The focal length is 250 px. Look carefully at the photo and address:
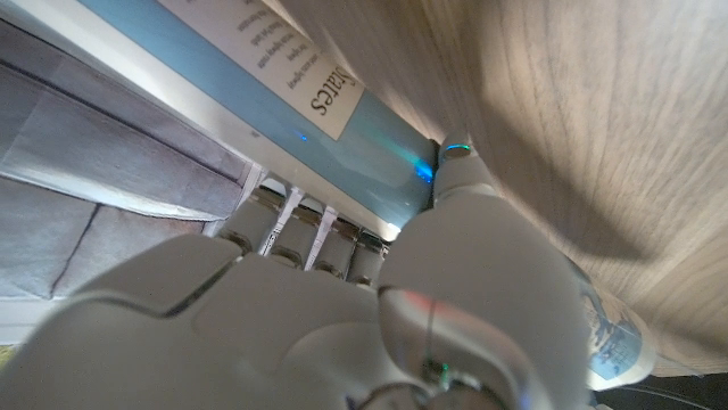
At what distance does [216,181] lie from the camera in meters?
0.550

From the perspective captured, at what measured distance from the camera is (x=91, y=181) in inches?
15.72

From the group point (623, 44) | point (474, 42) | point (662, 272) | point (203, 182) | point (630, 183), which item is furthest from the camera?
point (203, 182)

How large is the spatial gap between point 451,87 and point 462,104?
1.3cm

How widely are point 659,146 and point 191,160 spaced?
0.626 m

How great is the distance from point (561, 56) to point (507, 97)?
3.1 cm

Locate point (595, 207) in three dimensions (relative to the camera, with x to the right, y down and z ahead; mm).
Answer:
(161, -4, 177)

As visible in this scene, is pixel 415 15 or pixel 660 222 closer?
pixel 415 15

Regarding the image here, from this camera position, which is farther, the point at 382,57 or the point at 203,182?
the point at 203,182

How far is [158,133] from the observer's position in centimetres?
45.7

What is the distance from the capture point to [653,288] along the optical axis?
236 millimetres

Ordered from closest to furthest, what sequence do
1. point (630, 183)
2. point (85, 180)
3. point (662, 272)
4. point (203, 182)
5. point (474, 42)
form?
point (474, 42)
point (630, 183)
point (662, 272)
point (85, 180)
point (203, 182)

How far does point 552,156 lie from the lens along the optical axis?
0.512 ft

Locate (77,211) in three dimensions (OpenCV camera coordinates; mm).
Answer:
(-452, -4, 396)

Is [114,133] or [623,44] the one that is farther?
[114,133]

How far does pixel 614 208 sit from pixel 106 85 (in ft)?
2.134

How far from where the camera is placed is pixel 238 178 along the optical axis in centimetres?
58.3

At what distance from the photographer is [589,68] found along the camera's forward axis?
0.346 feet

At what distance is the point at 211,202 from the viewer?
0.546m

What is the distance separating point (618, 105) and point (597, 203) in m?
0.085

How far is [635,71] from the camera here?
0.324 ft

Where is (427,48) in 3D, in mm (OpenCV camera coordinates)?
(33, -82, 135)

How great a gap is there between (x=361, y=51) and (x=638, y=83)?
13.6 centimetres
